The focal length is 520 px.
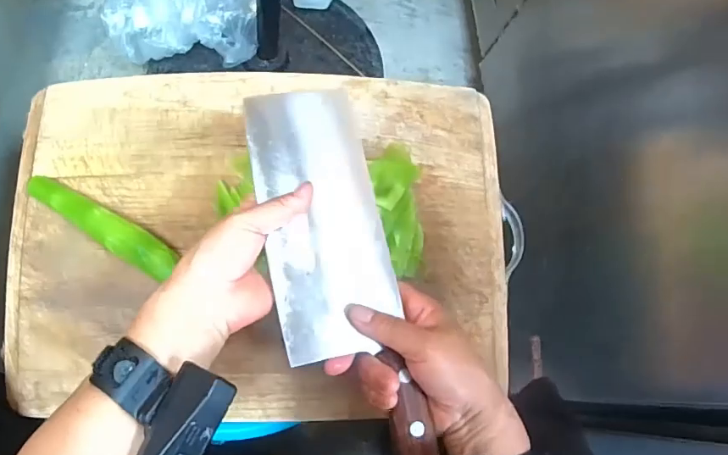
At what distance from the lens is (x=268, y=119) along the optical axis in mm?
382

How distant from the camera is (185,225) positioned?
0.455 metres

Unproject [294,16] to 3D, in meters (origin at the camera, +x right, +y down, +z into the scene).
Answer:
(-0.122, -0.391, 0.891)

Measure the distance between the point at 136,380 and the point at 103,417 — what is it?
0.030 meters

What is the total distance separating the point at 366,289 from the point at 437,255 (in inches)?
5.95

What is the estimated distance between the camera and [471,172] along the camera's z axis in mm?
519

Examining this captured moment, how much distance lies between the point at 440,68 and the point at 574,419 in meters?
0.746

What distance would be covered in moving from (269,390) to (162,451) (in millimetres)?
186

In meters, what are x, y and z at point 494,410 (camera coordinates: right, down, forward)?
(0.090, 0.121, 0.327)

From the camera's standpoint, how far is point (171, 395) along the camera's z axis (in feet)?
0.859

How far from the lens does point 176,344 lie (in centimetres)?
29.5

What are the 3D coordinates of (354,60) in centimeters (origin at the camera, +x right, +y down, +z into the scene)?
(-1.5, -30.4, 90.3)

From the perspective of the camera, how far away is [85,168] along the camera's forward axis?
452 millimetres

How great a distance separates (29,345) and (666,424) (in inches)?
23.37

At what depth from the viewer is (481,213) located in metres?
0.512

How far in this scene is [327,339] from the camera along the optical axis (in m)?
0.348

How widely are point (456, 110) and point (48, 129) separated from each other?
1.382 ft

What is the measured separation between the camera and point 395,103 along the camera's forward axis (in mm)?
524
